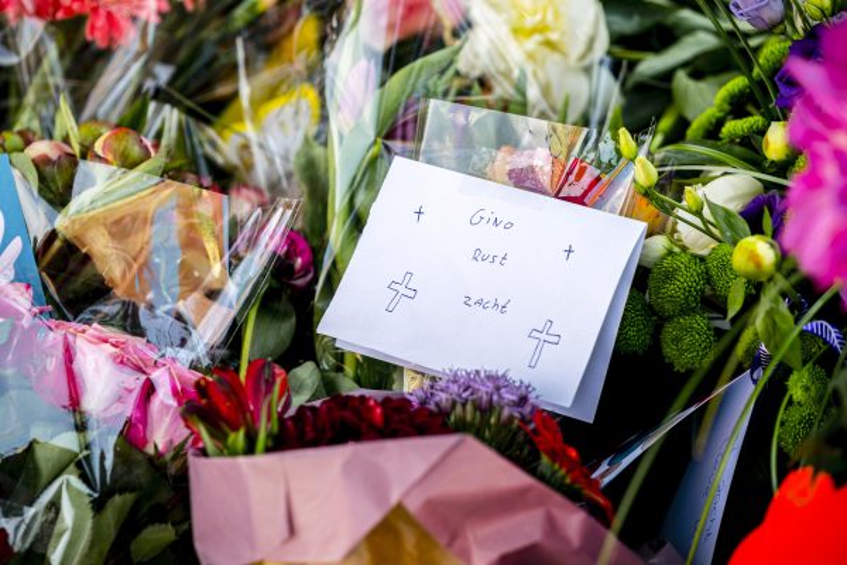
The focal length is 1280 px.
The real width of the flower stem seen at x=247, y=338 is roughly 0.2 inches.
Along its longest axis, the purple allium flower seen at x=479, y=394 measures 2.2 inches.
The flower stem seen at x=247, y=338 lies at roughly 27.9 inches from the camera.
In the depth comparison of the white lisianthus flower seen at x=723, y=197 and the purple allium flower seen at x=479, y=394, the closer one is the purple allium flower.
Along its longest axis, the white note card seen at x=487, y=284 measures 5.7 inches.
